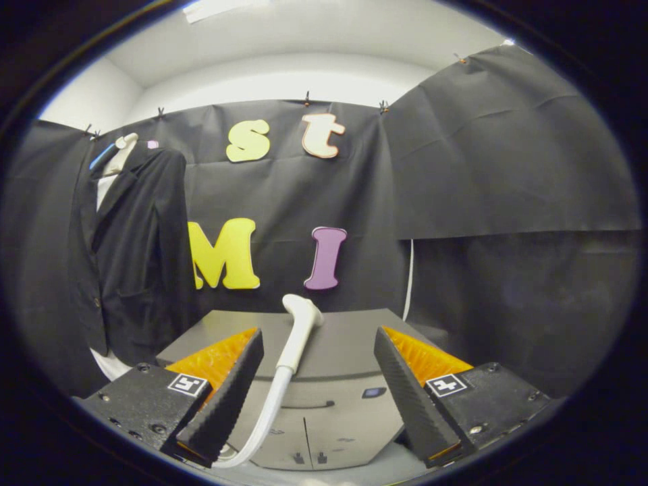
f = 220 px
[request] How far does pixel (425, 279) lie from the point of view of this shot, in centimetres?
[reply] 75.3cm
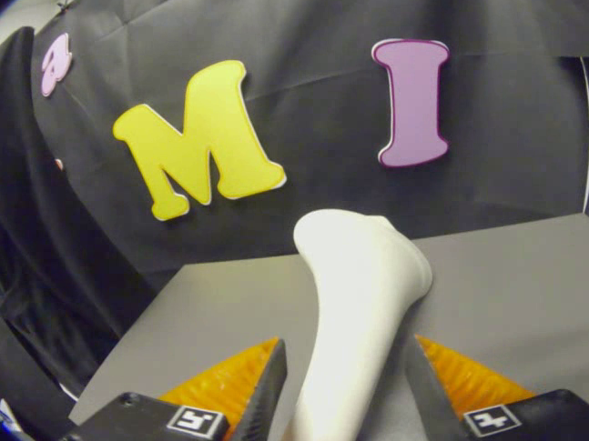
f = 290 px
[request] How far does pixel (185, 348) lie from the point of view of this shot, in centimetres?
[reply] 22.4cm
